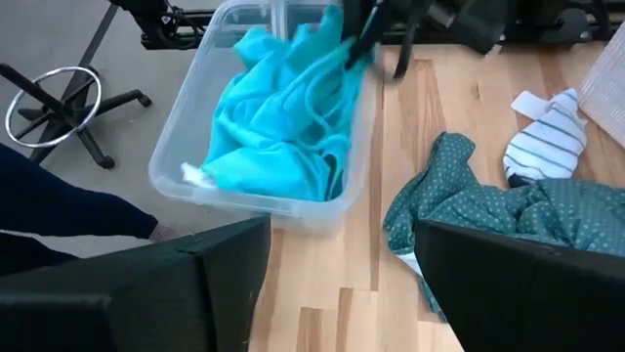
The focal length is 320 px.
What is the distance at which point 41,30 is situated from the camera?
204.8 centimetres

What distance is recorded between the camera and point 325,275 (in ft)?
1.25

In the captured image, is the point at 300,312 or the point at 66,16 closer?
the point at 300,312

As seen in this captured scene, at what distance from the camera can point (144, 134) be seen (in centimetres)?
158.9

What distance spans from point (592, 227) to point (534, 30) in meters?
0.31

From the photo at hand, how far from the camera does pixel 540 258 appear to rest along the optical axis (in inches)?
2.44

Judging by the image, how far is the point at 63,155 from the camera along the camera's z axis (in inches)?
62.84

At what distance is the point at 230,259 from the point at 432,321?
338 mm

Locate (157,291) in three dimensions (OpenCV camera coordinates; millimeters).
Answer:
(-24, 17, 48)

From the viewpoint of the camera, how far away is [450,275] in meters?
0.09

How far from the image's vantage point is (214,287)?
0.219 feet

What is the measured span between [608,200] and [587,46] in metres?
0.26

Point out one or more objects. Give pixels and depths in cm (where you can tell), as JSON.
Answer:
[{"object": "shirt", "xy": [274, 138], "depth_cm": 31.4}, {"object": "clear tub", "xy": [196, 147]}]

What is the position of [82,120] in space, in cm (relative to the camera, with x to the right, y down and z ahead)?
(-113.6, -28.2, 155.0)

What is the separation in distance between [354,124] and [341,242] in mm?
154

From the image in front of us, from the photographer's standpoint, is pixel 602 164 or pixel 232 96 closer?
pixel 232 96

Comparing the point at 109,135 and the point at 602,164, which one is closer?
the point at 602,164

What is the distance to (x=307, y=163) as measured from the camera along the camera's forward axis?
30.3cm
